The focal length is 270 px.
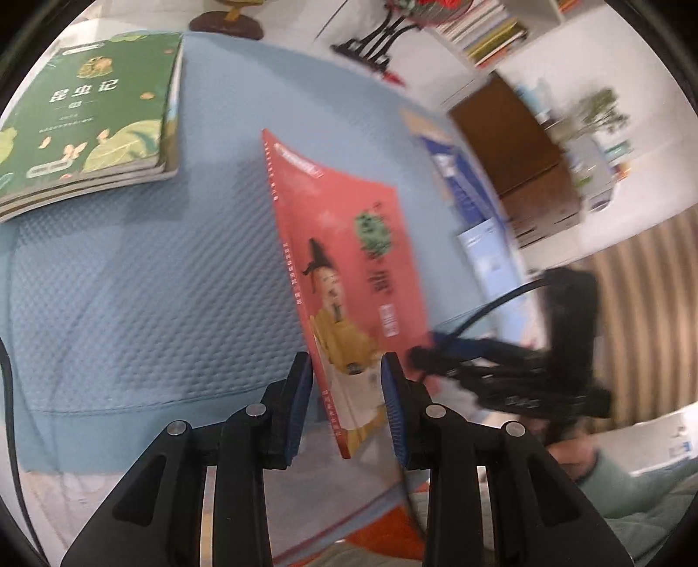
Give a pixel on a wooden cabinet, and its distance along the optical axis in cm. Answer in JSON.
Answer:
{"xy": [514, 143], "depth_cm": 54.7}

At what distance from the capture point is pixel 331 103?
0.29 metres

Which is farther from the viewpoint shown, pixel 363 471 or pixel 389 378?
pixel 363 471

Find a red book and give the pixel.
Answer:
(349,270)

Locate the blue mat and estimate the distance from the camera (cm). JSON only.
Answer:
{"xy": [152, 284], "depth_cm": 12.7}

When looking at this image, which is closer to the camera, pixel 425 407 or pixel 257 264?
pixel 425 407

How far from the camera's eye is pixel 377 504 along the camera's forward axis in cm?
16.0

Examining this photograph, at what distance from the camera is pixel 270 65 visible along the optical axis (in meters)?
0.25

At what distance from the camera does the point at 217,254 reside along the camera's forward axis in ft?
0.52

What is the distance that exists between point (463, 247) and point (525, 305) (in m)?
0.24

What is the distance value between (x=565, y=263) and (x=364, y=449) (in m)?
1.88

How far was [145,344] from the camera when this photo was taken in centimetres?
11.6

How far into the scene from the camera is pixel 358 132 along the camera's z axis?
0.955 ft

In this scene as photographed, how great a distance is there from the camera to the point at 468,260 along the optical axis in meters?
0.34

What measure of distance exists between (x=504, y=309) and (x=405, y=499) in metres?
0.33

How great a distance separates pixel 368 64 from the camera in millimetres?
435

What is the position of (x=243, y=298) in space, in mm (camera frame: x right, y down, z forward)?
(-63, 5, 159)

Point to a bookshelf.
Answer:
(488,30)

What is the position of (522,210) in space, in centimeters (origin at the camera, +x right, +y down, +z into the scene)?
(62.1, -28.1, 76.2)

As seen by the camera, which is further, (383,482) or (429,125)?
(429,125)

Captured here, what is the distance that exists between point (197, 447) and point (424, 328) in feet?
0.71
